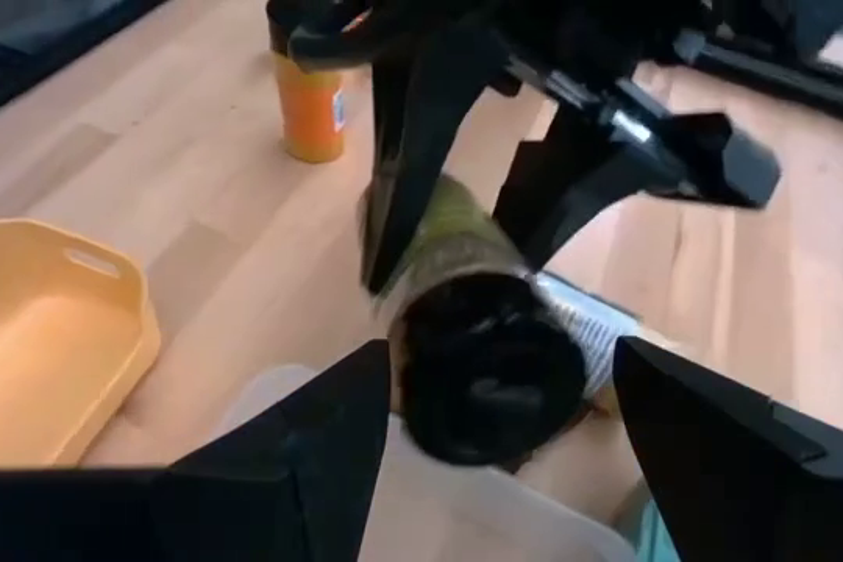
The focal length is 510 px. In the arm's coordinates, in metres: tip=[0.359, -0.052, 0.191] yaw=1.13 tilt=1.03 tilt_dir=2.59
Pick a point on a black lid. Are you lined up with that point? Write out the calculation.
Black lid: at (487, 375)
Where the gripper would land, going straight down: (495, 367)
Offset right in the picture ~ -0.003 m
Offset up in the picture ~ -0.004 m
Picture right, in the arm's axes = (cos(yaw), sin(yaw)) = (cos(1.13), sin(1.13)) = (0.427, 0.904)
Picture up, in the arm's axes = (-sin(yaw), cos(yaw)) = (-0.904, 0.427)
Move = offset right * picture right + offset up * picture up = -0.003 * (0.427, 0.904) + (-0.004) * (-0.904, 0.427) = (0.002, -0.004) m
New position = tip + move = (0.359, -0.052) + (0.002, -0.004) = (0.361, -0.056) m
Length of the move = sqrt(0.002**2 + (-0.004)**2) = 0.004 m
Lined up (within 0.02 m)? 0.004 < 0.02, so yes
